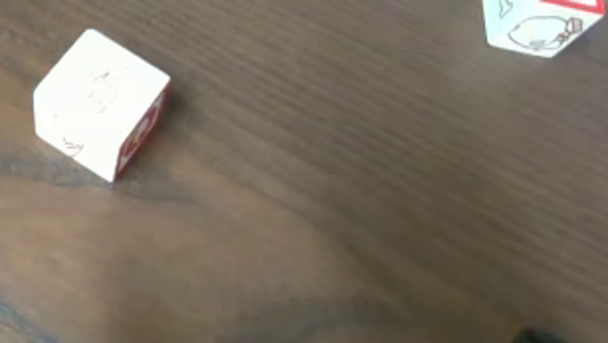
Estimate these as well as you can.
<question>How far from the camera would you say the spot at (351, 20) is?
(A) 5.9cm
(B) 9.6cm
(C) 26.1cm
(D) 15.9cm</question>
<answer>(C) 26.1cm</answer>
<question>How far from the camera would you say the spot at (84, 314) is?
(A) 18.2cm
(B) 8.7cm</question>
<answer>(A) 18.2cm</answer>
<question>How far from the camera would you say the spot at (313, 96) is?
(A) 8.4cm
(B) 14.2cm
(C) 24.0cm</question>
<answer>(C) 24.0cm</answer>
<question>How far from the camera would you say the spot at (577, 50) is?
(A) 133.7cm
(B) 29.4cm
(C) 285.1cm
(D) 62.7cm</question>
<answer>(B) 29.4cm</answer>
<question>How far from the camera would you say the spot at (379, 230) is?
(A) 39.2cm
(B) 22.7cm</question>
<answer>(B) 22.7cm</answer>
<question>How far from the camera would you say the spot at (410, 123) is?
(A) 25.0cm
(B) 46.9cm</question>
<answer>(A) 25.0cm</answer>
